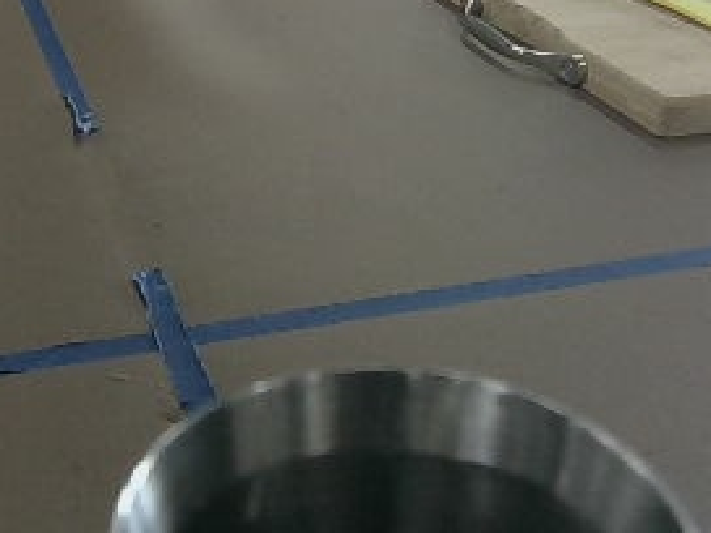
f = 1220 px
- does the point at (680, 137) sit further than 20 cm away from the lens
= Yes.
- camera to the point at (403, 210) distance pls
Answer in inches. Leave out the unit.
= 16.7
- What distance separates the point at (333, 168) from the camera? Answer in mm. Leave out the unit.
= 452
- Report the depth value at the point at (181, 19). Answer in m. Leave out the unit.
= 0.612
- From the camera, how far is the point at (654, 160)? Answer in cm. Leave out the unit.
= 46.7
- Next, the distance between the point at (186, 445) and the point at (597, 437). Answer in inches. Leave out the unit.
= 1.4
